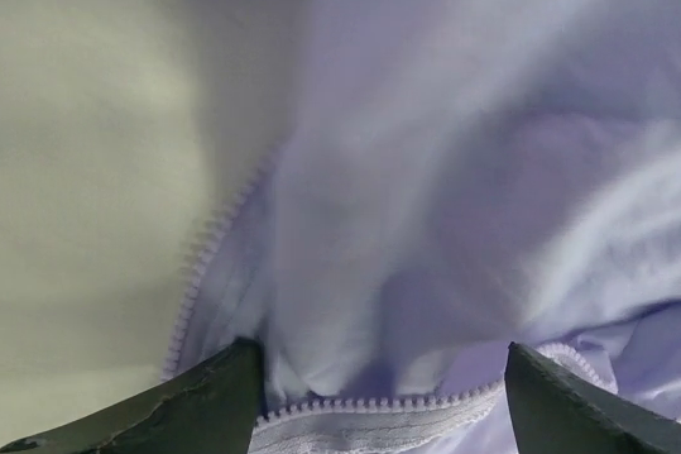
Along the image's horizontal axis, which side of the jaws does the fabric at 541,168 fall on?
Right.
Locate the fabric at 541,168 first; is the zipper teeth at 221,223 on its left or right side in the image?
Left.
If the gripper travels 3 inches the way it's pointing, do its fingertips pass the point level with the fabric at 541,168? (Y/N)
Y.
